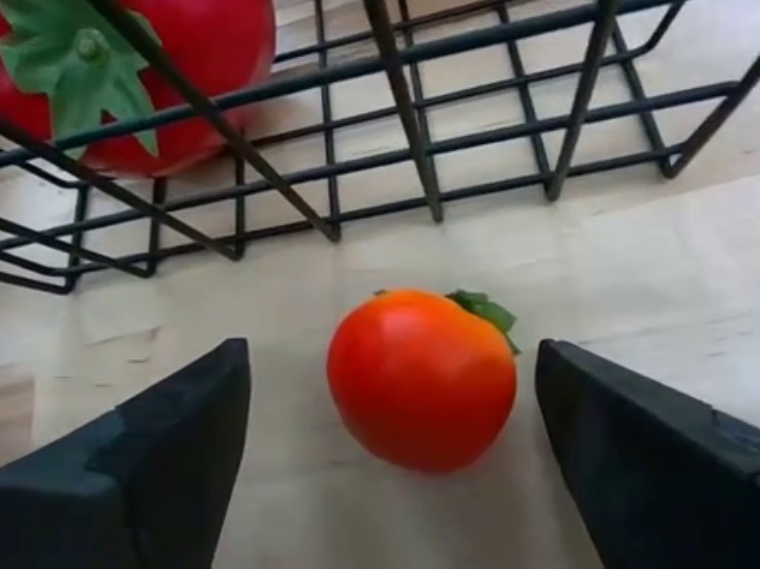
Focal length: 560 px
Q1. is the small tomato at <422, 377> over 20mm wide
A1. yes

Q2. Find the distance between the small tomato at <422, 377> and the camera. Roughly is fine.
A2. approx. 9cm

